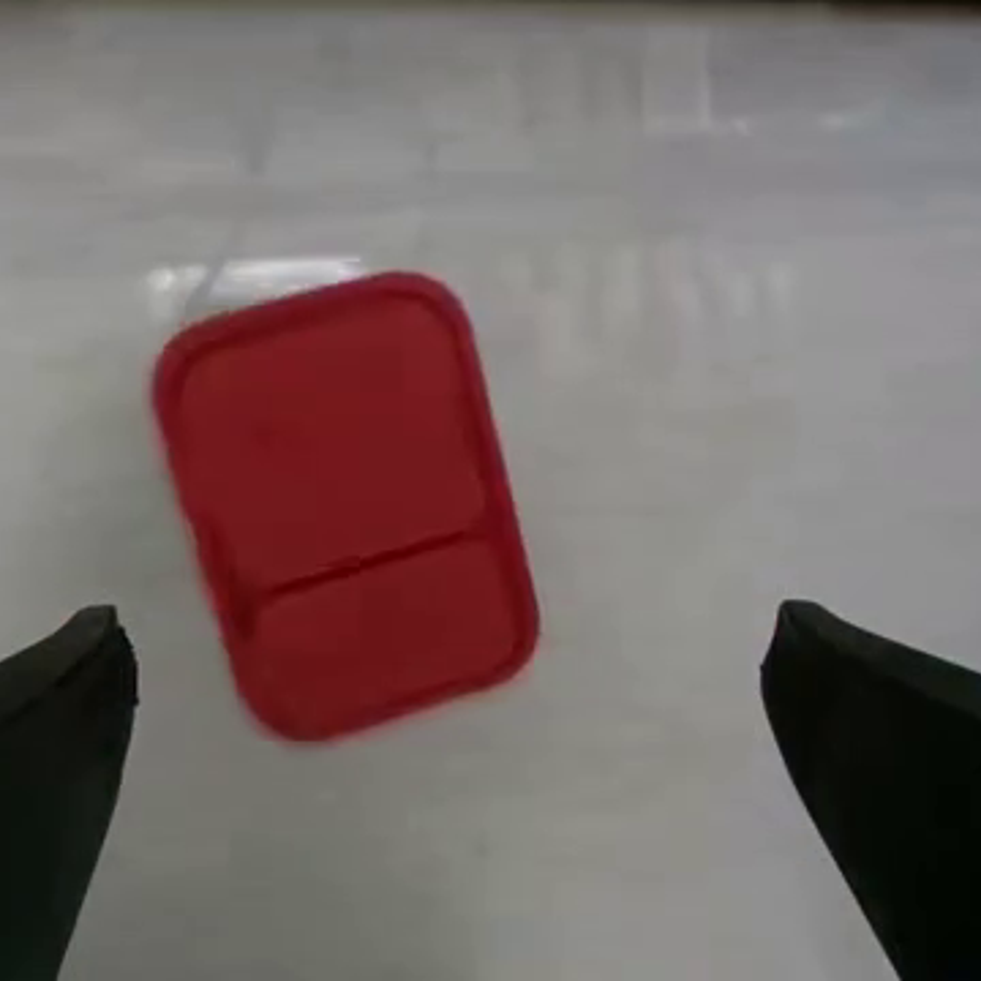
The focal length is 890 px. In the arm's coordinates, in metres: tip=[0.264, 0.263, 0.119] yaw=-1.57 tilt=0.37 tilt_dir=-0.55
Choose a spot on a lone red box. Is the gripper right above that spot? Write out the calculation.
Lone red box: pixel (347, 502)
Where the gripper would land: (409, 623)
Gap right in the picture: about -0.009 m
Gap up in the picture: about 0.018 m
Picture right, in the arm's axes = (cos(yaw), sin(yaw)) = (cos(-1.57), sin(-1.57)) = (0.001, -1.000)
Picture up, in the arm's axes = (-sin(yaw), cos(yaw)) = (1.000, 0.001)
Move = gap right * picture right + gap up * picture up = -0.009 * (0.001, -1.000) + 0.018 * (1.000, 0.001) = (0.018, 0.009) m
Target = tip + move = (0.264, 0.263) + (0.018, 0.009) = (0.282, 0.272) m
Distance to move = sqrt(0.018^2 + 0.009^2) = 0.02012 m
Lined up (within 0.02 m)? 0.02012 >= 0.02, so no
